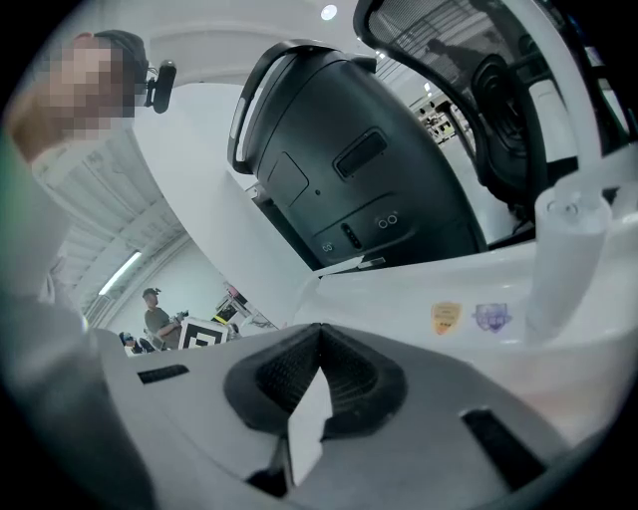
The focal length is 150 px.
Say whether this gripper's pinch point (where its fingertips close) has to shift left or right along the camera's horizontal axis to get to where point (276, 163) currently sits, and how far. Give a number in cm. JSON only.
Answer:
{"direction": "left", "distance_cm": 12.2}

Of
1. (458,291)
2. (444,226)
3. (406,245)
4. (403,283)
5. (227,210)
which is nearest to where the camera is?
(458,291)

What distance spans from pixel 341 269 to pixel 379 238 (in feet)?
0.668

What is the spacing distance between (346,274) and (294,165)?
0.317 meters

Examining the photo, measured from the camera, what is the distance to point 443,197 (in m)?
0.251

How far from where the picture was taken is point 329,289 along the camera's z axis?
36.9cm

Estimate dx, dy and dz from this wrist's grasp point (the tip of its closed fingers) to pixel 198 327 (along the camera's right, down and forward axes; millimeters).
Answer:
(-152, 45, 48)

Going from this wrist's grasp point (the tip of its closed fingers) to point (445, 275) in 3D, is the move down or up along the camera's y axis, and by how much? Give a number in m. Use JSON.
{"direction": "up", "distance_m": 0.022}

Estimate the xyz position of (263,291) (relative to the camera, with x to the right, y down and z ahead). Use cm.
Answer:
(-18.9, 13.0, 48.0)

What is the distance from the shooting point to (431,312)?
16.2cm

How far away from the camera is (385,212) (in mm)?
324

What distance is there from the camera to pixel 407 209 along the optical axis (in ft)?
0.966

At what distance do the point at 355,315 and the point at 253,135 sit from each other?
563 mm

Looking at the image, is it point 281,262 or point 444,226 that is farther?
point 281,262

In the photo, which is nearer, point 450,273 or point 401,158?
point 450,273

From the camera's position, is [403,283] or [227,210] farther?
[227,210]

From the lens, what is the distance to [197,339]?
0.147 m

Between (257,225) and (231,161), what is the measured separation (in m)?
0.243

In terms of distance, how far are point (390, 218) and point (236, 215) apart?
0.467 m

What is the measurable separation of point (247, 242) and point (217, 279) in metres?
3.611

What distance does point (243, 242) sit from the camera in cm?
46.7

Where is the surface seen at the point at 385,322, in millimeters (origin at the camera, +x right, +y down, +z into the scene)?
(100, 106, 208)

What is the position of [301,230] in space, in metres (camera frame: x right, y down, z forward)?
(-0.068, -0.082, 0.549)

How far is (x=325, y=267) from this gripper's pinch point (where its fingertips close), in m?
0.500

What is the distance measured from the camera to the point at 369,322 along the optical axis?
23.0 cm

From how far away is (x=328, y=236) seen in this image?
0.475m

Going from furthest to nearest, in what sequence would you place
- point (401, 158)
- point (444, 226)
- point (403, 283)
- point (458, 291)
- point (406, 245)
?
1. point (406, 245)
2. point (444, 226)
3. point (401, 158)
4. point (403, 283)
5. point (458, 291)
